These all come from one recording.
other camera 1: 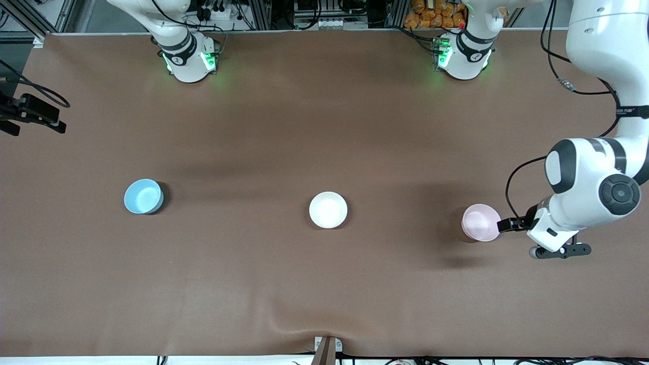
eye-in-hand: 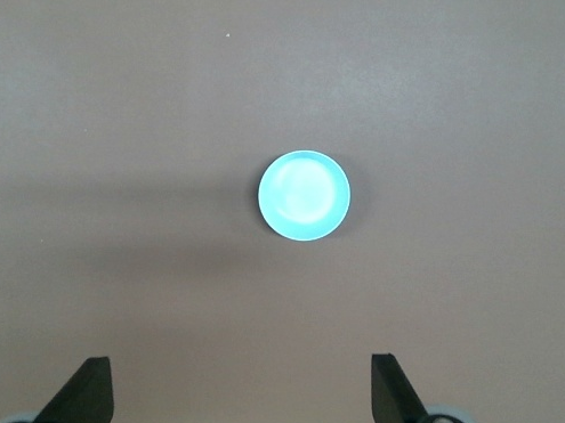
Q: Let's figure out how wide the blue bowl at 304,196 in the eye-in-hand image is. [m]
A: roughly 0.128 m
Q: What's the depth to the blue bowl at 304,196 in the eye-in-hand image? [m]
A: roughly 0.621 m
